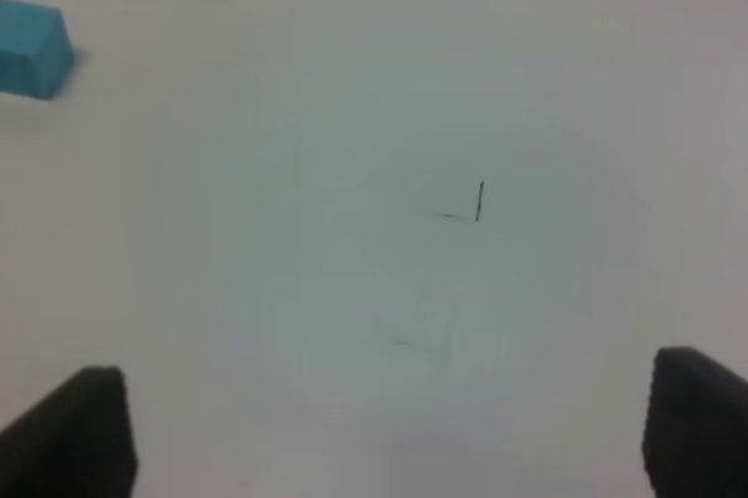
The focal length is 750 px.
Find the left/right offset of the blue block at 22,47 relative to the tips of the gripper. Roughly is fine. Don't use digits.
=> Left: seven inches.
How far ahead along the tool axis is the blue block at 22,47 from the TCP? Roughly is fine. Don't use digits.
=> Thirteen inches.
